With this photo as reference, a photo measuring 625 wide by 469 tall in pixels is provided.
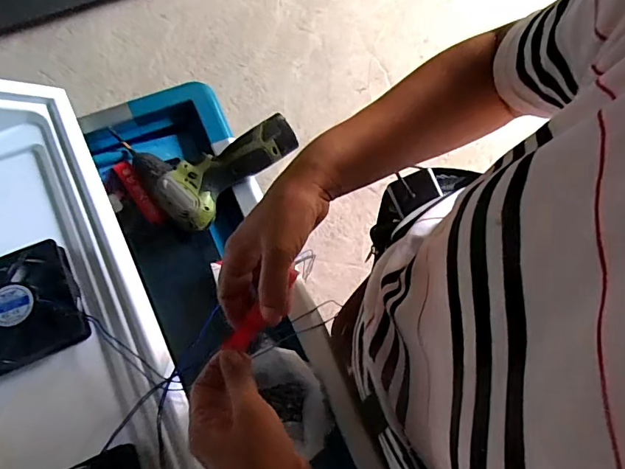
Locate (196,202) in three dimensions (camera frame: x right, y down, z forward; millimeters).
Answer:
(-144, -40, 551)

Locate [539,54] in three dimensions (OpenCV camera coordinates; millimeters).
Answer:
(146, -116, 287)

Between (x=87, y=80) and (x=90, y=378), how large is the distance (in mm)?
1442

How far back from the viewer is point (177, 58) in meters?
1.640

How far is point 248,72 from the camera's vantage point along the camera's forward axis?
1.666m

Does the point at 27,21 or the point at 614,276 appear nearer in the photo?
the point at 614,276

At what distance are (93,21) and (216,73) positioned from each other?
49.0 centimetres

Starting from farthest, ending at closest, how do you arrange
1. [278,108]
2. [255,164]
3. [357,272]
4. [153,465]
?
[278,108] → [357,272] → [255,164] → [153,465]

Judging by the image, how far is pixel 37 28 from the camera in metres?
1.586

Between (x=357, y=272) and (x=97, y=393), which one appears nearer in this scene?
(x=97, y=393)

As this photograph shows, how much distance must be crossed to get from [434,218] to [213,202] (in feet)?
0.905

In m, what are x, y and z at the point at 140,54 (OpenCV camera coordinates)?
(-0.624, -0.654, 1.617)

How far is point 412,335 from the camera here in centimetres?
33.0

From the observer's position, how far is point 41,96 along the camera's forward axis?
57.7 centimetres

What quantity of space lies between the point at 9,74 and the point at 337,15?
1.205 m

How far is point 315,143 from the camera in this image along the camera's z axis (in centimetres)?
35.7

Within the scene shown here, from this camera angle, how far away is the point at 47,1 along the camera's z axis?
1.555m

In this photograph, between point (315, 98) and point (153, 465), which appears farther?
point (315, 98)

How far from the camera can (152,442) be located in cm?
46.3

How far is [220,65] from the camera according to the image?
5.429ft

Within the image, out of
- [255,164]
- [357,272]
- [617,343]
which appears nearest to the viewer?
[617,343]

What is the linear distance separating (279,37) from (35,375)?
1540 millimetres

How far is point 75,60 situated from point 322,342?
1581 millimetres
